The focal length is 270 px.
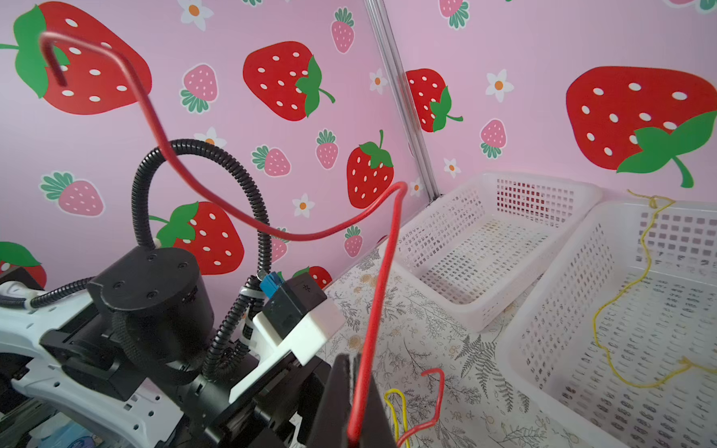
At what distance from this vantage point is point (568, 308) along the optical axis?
15.48 inches

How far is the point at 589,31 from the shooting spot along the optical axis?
422 mm

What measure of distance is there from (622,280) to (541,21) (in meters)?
0.422

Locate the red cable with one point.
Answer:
(372, 316)

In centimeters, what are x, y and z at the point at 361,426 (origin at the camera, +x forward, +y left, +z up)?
(6.5, -0.1, -4.5)

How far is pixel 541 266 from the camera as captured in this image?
1.471ft

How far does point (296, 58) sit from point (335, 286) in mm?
550

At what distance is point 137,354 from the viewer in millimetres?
191

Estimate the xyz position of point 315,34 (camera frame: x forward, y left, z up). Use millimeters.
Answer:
(652, 107, 438)

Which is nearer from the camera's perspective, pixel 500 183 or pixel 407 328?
pixel 407 328

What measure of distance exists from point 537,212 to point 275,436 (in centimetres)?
62.2

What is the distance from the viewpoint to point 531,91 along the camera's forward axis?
0.535m

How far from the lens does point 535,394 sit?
0.283 meters

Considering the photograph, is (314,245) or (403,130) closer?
(314,245)

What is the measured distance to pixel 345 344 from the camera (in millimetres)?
568

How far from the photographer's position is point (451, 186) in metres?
0.862

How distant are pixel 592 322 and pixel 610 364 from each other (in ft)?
0.195

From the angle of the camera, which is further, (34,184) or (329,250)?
(329,250)
